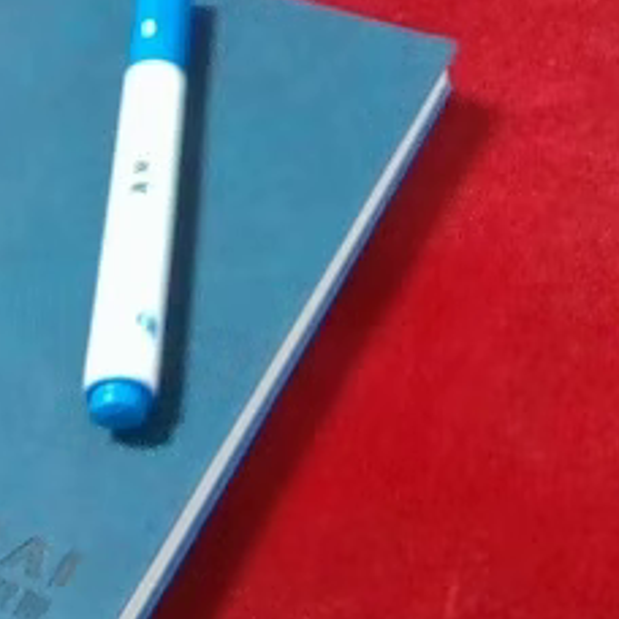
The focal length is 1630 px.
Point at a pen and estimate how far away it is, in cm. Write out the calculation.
Pixel: (126, 346)
Opposite edges: (109, 192), (174, 198)
Span in pixels = √((174 - 109)² + (198 - 192)²) = 65 px
True span ≈ 1.6 cm
Distance from the camera = focal length × true span / span in pixels = 1630 × 1.6 / 65 = 40.1 cm
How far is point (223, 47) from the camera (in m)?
0.463
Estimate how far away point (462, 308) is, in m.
0.428
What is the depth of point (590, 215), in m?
0.445
